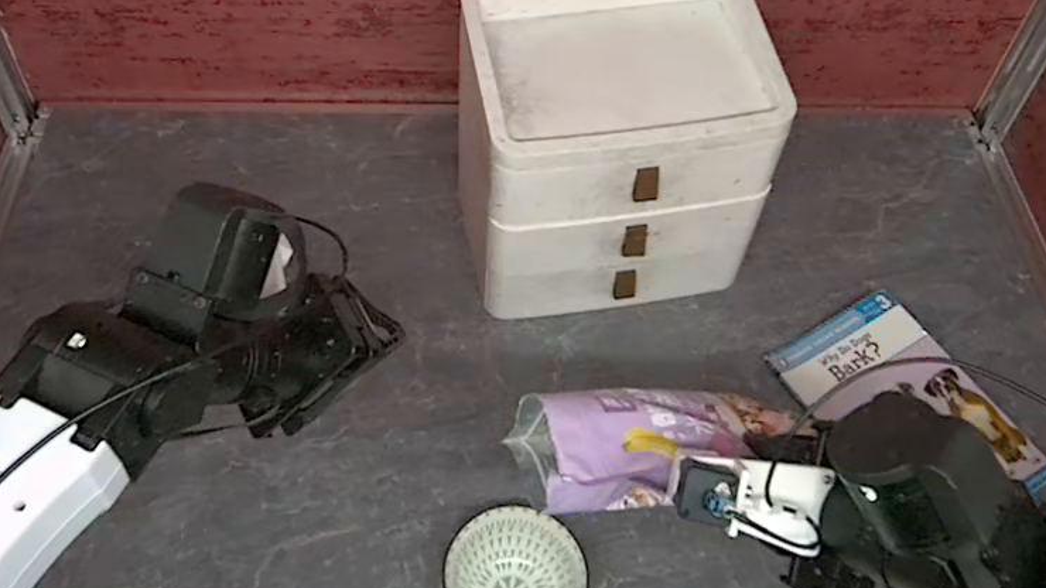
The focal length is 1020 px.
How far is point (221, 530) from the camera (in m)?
0.906
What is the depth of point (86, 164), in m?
1.176
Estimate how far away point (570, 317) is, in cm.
103.7
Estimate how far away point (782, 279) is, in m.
1.084
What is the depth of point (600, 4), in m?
0.977
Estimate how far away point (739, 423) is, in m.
0.722
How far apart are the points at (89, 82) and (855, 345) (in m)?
0.916
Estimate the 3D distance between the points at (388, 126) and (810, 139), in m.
0.506
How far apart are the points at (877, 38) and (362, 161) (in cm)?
61.3
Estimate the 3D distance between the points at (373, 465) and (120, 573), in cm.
23.5
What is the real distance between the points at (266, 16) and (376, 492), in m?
0.550
